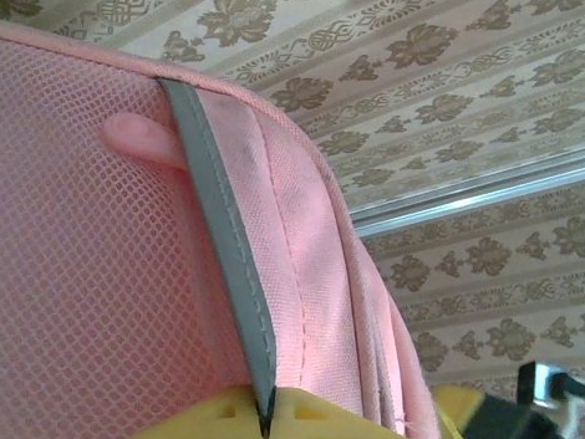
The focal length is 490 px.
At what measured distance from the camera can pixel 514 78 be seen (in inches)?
23.42

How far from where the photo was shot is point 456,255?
34.50 inches

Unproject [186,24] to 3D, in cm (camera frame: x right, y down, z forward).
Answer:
(-9.6, -17.6, 43.4)

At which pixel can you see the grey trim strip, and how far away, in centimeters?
(225, 260), 9.2 centimeters

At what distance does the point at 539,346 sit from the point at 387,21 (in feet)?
1.908

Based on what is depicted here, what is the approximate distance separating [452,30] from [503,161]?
373 mm

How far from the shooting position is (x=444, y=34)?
50.2 cm

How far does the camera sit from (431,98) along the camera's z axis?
61.2 centimetres

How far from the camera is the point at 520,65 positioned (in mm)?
573

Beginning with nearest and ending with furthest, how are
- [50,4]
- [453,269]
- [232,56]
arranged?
1. [50,4]
2. [232,56]
3. [453,269]

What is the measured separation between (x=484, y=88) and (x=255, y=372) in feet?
1.983

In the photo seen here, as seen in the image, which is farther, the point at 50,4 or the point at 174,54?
the point at 174,54

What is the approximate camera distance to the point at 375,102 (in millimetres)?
600

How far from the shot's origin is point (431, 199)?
35.20 inches

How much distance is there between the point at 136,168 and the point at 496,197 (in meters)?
0.838

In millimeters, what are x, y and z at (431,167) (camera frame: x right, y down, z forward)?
(222, -84, 801)

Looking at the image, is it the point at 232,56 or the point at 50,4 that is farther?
the point at 232,56

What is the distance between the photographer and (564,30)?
525 millimetres
